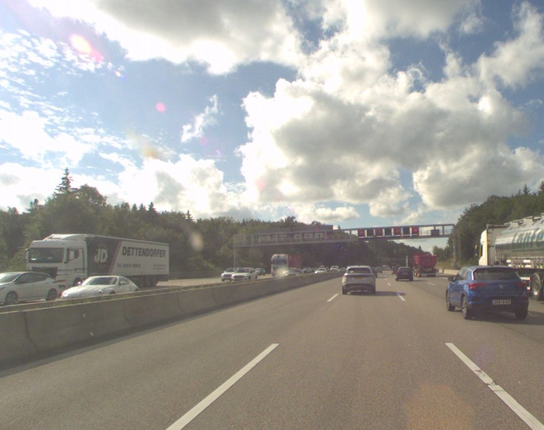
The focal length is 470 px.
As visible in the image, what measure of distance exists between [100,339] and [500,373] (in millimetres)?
8835

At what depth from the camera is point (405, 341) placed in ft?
29.7

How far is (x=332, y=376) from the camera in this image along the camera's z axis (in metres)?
6.42

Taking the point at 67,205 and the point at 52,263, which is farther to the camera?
the point at 67,205

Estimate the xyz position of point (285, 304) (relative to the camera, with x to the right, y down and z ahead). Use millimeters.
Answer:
(692, 3724, 19594)

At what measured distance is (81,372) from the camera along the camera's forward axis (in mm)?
7495

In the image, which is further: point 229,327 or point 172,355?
point 229,327

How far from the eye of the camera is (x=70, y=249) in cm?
3280

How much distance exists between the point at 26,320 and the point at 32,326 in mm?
156

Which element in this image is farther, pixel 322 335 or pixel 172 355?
pixel 322 335

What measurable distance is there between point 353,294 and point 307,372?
20115mm

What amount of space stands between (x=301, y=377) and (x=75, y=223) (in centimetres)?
5972

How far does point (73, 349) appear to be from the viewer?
10.00 m

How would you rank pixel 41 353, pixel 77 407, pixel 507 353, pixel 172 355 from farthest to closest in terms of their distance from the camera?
1. pixel 41 353
2. pixel 172 355
3. pixel 507 353
4. pixel 77 407

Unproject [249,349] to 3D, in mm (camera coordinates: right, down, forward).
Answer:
(-374, 2570, 9110)

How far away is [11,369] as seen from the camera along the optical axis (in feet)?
26.7

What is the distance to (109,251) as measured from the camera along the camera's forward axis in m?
37.2

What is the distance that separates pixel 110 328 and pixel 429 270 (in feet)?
186

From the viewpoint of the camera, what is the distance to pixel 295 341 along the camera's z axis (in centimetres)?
974

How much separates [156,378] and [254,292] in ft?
62.9

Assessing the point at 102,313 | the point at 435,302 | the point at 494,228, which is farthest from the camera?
the point at 494,228

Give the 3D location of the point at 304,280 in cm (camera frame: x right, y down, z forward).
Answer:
(336, 610, 4416)

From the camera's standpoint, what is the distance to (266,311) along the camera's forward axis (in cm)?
1686
